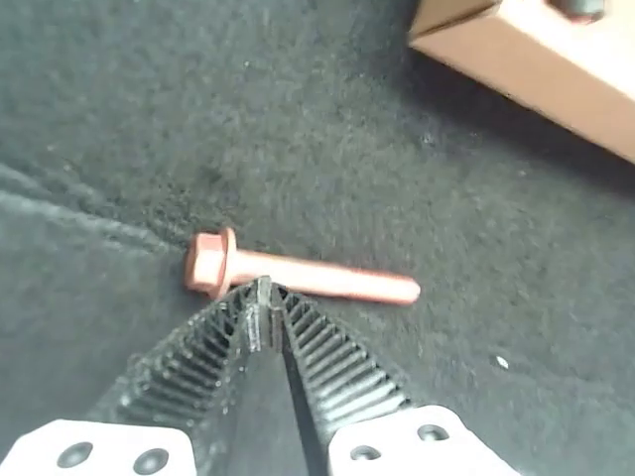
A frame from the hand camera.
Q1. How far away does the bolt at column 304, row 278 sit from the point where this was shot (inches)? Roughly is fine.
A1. 5

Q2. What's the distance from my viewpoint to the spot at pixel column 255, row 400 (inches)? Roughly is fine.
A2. 5

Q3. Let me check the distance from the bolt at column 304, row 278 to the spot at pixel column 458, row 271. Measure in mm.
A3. 56

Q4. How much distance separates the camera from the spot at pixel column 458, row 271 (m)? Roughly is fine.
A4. 0.15

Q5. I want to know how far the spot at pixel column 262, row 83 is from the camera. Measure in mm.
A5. 122

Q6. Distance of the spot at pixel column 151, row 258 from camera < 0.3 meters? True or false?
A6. True

